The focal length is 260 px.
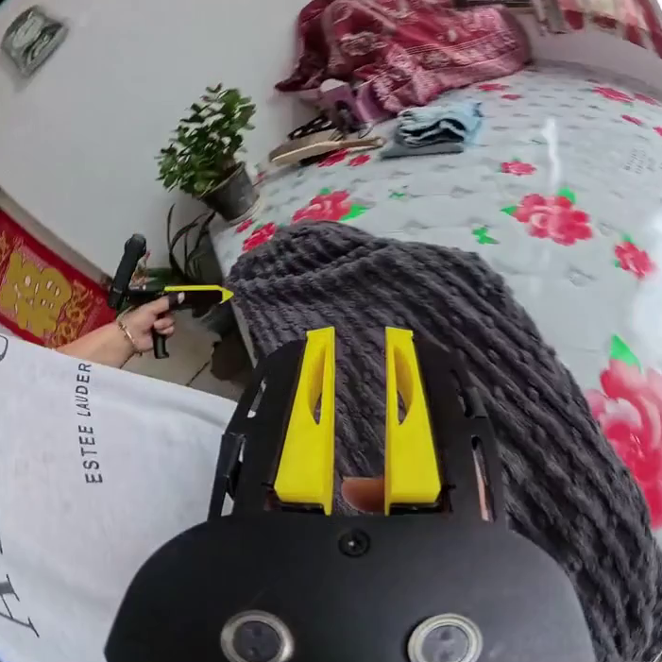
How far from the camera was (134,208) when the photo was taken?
1.144 metres

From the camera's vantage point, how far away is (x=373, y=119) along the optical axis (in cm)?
94.5

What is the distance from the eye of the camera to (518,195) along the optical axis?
439 mm

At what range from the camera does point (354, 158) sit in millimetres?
856

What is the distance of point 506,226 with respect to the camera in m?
0.421

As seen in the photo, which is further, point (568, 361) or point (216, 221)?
point (216, 221)

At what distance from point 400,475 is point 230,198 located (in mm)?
1102

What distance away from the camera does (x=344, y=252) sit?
19.79 inches

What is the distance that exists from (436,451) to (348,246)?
0.477 meters

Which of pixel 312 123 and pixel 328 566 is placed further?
pixel 312 123

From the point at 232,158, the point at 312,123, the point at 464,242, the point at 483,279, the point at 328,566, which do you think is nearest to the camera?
the point at 328,566

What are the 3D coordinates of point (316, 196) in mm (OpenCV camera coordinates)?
(-50, -440, 812)

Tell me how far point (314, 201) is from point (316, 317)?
51.6 cm

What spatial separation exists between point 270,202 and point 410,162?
0.562m

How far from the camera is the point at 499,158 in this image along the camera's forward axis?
524 mm

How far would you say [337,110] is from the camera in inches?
38.82

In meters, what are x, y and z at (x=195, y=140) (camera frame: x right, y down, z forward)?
(-0.507, -0.703, 0.767)
